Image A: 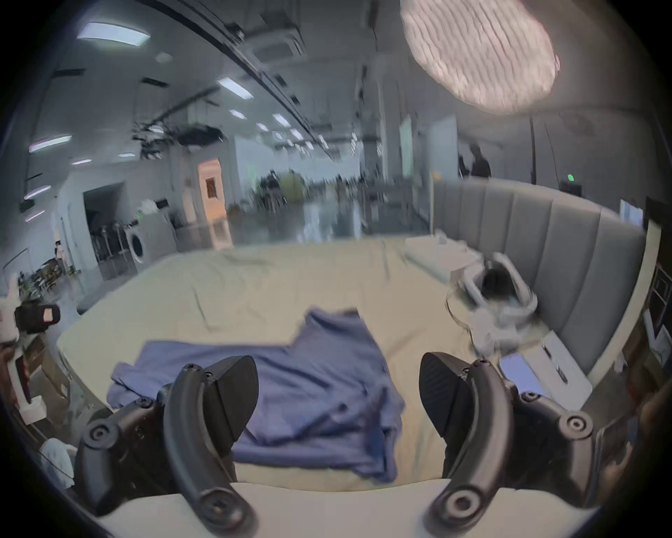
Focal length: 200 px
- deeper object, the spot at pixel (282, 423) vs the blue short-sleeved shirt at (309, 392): The blue short-sleeved shirt at (309, 392)
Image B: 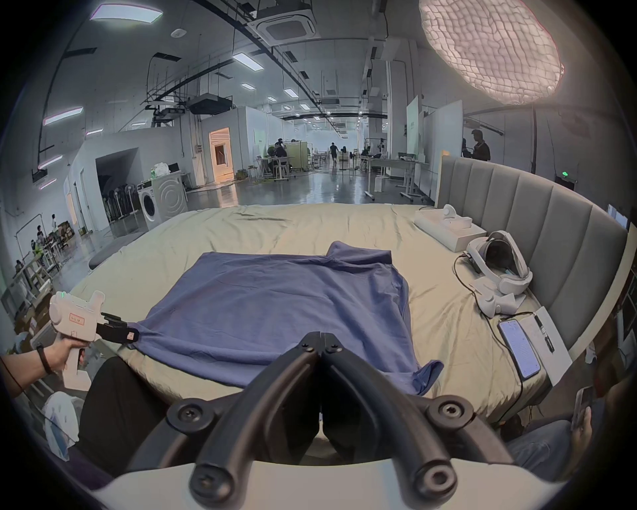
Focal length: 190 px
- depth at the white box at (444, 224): 653 millimeters
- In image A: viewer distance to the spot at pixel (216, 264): 931 millimeters
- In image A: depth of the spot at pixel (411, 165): 3431 millimeters
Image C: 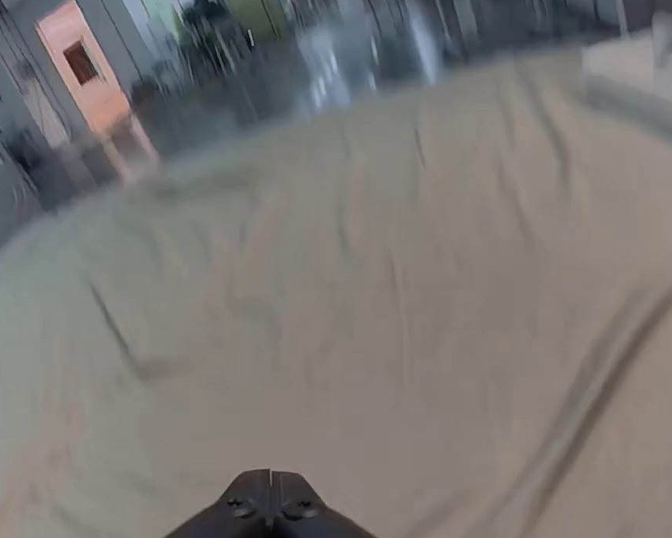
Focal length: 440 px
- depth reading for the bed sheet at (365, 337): 423 millimeters
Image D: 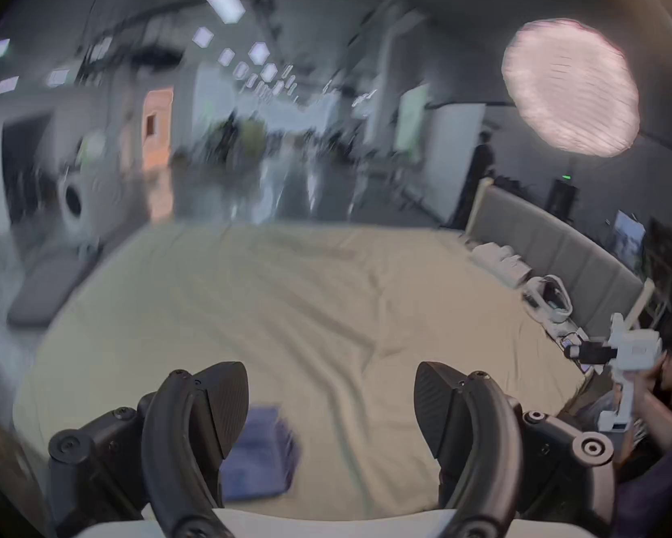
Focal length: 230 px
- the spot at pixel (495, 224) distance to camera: 1136 millimeters
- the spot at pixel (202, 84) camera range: 4503 millimeters
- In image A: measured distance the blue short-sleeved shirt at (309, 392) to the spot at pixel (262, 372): 111 millimeters
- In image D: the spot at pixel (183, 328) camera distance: 491 millimeters
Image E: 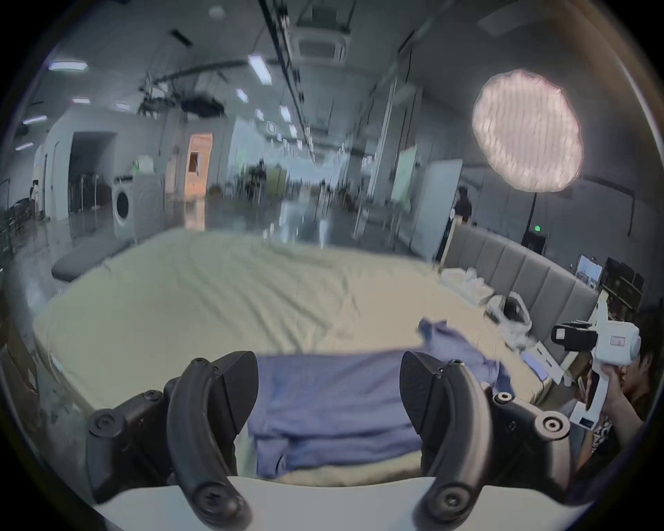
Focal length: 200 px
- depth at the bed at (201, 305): 467 millimeters
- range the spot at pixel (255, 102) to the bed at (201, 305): 8198 millimeters
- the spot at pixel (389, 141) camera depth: 5340 millimeters
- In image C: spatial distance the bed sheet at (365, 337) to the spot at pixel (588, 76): 604 millimeters
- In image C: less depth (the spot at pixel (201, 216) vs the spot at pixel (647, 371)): The spot at pixel (647, 371)
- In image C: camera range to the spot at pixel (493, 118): 728 millimeters
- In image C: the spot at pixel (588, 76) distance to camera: 641 millimeters
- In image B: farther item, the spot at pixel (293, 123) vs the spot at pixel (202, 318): The spot at pixel (293, 123)
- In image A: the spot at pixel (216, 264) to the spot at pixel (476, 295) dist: 1132 millimeters
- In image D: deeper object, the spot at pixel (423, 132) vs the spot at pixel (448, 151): The spot at pixel (423, 132)
